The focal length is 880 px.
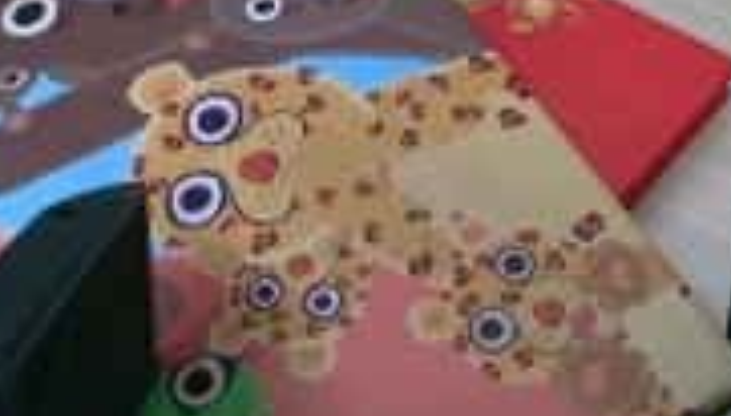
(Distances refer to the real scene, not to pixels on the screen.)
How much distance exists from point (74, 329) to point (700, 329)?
0.188ft

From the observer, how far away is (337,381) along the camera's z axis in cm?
9.3

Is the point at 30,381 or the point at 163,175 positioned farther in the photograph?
the point at 163,175

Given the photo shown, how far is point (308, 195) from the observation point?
11.4 cm

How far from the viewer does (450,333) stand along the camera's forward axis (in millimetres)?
88

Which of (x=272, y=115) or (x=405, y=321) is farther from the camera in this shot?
(x=272, y=115)

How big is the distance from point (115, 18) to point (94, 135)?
32mm

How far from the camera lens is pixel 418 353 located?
87mm

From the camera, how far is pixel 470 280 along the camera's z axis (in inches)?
3.55

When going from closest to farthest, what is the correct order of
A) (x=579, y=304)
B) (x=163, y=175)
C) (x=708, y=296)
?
(x=579, y=304), (x=163, y=175), (x=708, y=296)

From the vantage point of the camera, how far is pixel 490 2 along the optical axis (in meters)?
0.156

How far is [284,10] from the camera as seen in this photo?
0.412 feet

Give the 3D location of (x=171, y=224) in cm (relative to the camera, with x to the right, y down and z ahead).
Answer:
(-2.5, 0.2, 11.2)

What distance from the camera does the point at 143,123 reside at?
11.6cm

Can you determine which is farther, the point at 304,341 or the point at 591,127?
the point at 591,127

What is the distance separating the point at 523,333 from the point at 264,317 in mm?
34

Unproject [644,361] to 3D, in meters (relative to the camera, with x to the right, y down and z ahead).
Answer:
(0.026, 0.014, 0.084)

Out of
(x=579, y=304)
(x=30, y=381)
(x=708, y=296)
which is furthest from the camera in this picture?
(x=708, y=296)

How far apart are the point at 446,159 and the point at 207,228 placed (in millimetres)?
34

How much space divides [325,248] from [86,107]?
37 mm

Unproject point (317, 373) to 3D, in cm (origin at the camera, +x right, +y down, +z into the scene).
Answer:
(-0.6, 1.9, 10.0)

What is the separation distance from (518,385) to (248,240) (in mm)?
43

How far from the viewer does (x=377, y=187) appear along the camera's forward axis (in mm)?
106
